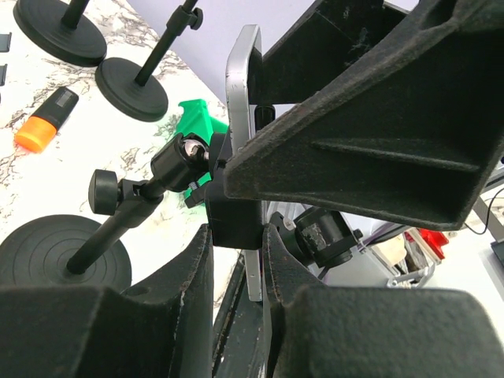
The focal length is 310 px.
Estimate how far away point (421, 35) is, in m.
0.073
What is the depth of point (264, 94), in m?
0.178
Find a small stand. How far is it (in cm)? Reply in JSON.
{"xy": [55, 25], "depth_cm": 40.5}
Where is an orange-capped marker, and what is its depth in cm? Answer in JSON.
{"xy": [35, 134], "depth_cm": 30.6}
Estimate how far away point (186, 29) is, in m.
0.630
